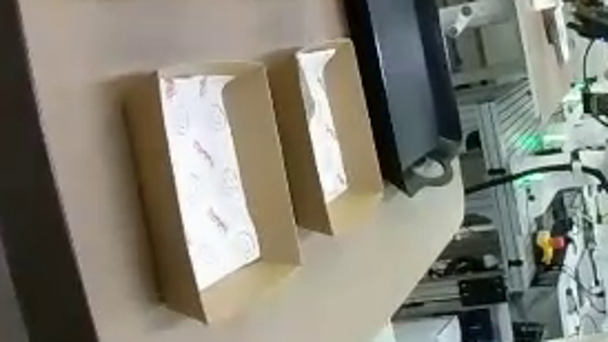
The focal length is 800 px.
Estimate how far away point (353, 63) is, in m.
0.746
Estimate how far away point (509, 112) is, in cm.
266.8
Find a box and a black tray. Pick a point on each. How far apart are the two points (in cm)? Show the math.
Box: at (223, 298), depth: about 47.6 cm
Black tray: at (413, 43), depth: about 96.8 cm
Gap in the image plane: about 27.4 cm
Depth gap = 96.8 - 47.6 = 49.2 cm
Distance = sqrt(gap in the image plane^2 + depth gap^2) = sqrt(27.4^2 + 49.2^2) = 56.3 cm
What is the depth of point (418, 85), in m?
0.956
